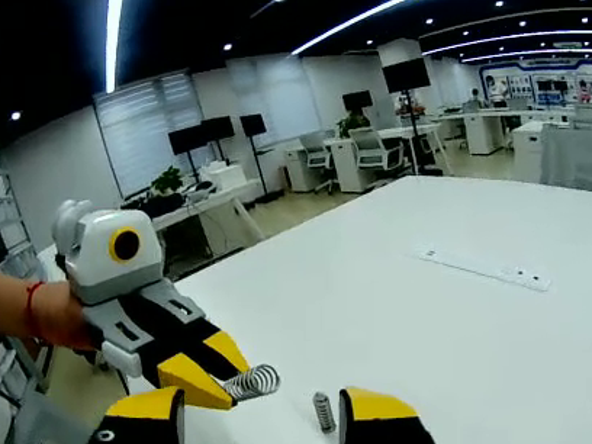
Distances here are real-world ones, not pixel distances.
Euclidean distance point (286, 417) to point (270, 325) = 0.7 feet
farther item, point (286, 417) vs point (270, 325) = Point (270, 325)
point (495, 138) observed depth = 15.2 feet
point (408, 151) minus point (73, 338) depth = 11.8 feet
